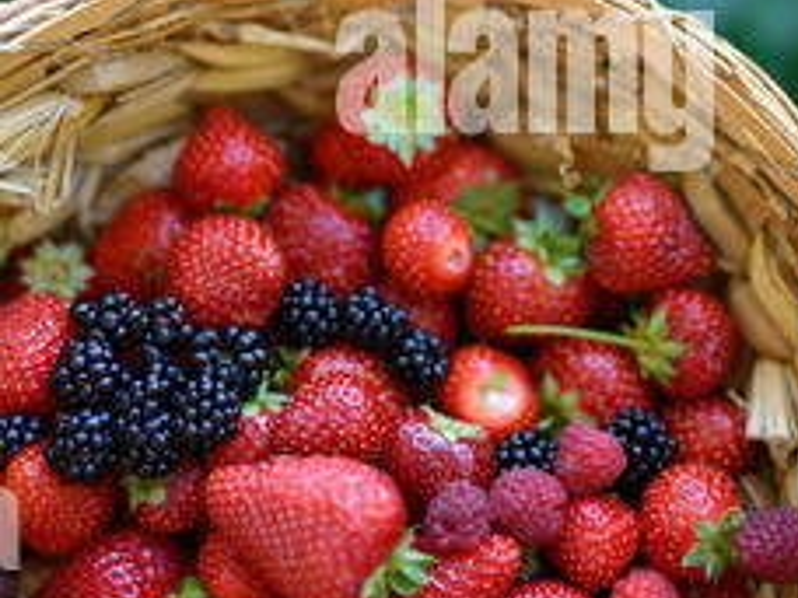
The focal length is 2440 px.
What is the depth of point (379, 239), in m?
0.605
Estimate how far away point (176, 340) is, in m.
0.558
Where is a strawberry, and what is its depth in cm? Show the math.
Location: (309, 526)
Edges: (208, 484), (383, 557)
Span in pixels = √((383 − 208)² + (557 − 484)²) = 190 px
Actual span ≈ 4.0 cm
Depth = focal length × actual span ÷ span in pixels = 2440 × 4.0 ÷ 190 = 51.4 cm
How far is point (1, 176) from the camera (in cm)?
57.1
